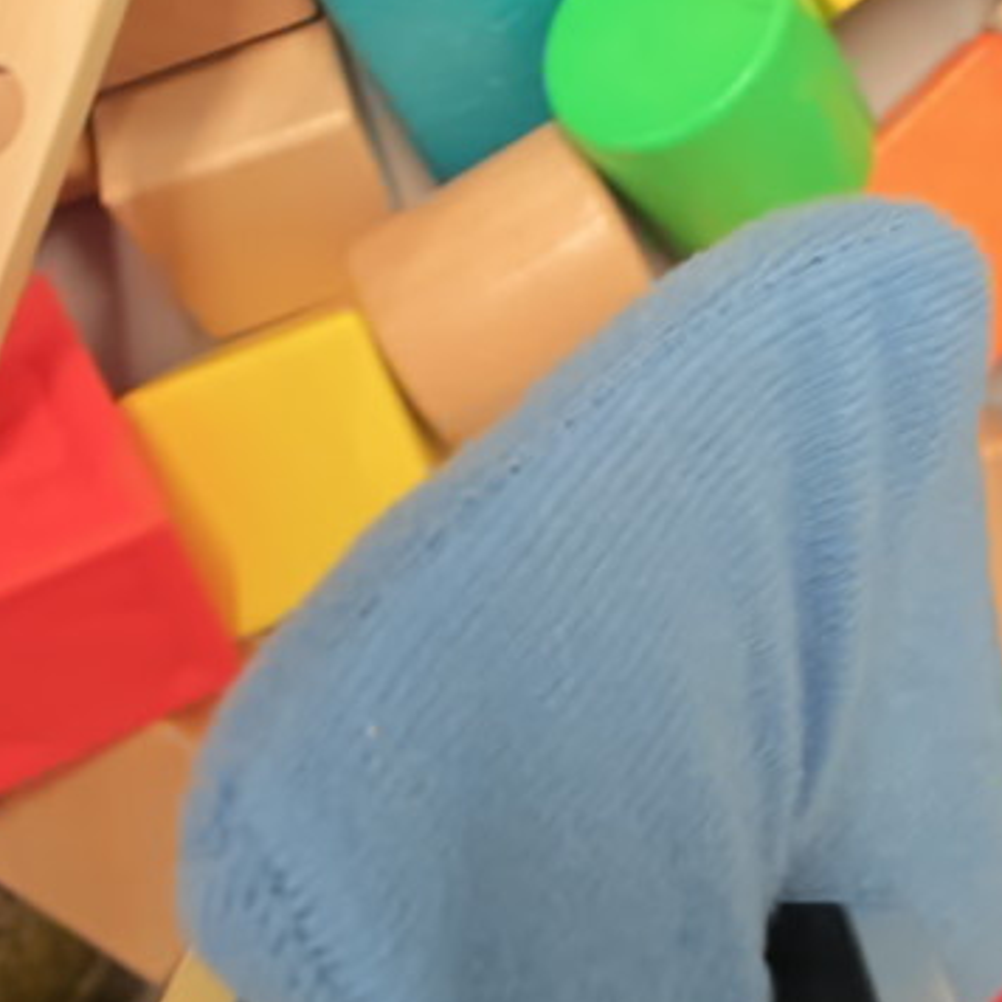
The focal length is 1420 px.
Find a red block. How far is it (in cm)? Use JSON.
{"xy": [49, 626], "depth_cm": 21.5}
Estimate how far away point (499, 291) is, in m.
0.234
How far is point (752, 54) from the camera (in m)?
0.212
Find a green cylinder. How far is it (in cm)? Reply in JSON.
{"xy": [699, 77], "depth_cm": 21.6}
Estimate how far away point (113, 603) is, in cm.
21.8
